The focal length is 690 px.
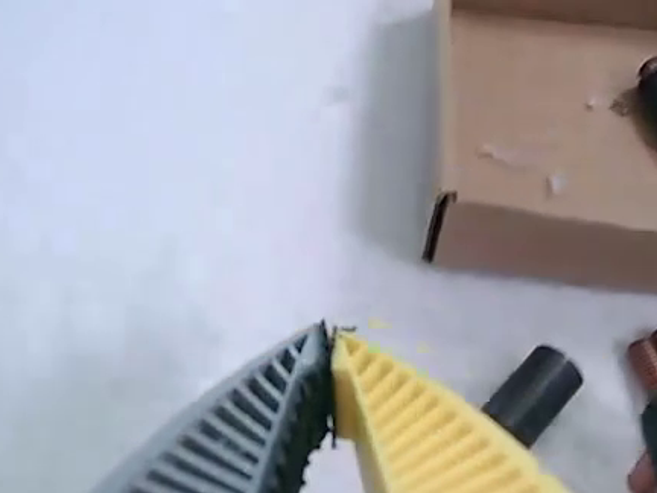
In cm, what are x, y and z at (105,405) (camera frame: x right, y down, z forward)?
(-7.0, 5.0, 22.3)

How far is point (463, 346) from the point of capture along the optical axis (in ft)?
0.76

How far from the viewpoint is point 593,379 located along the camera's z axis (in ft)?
0.73

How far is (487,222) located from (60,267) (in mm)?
152

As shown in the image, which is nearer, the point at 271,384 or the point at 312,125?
the point at 271,384

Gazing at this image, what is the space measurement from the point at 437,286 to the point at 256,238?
7.0 cm

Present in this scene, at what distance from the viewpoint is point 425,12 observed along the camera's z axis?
1.113ft

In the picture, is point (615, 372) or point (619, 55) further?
point (619, 55)

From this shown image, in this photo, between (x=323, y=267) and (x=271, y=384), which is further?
(x=323, y=267)

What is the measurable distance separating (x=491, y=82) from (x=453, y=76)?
17 millimetres

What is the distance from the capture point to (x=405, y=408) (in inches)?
4.30

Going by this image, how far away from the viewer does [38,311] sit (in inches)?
9.59

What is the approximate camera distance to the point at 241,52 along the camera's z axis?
32.3cm

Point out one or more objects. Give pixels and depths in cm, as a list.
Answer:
- loose black sleeve (534, 394): 20.2 cm

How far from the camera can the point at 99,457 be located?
214 mm

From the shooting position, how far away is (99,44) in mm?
327

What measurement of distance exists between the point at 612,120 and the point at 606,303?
90 millimetres

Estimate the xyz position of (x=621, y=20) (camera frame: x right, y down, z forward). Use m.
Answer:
(0.139, -0.107, 0.315)
